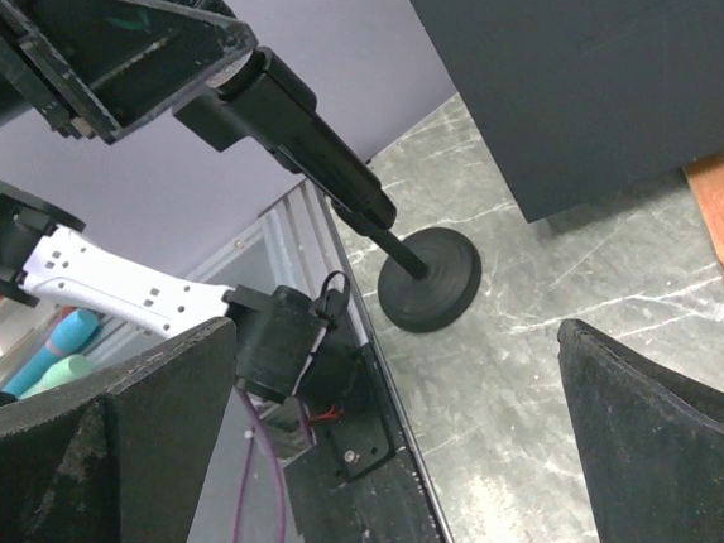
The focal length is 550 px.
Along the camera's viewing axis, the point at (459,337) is 49.1 centimeters out.
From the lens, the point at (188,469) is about 12.5 centimeters away.
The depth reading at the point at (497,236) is 51.7 centimeters.
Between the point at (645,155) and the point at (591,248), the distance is 8.7 centimeters.
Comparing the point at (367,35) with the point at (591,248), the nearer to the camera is the point at (591,248).
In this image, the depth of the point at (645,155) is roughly 40.7 centimeters.
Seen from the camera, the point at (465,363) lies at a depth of 47.6 centimeters.
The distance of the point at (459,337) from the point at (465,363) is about 2.6 centimeters.
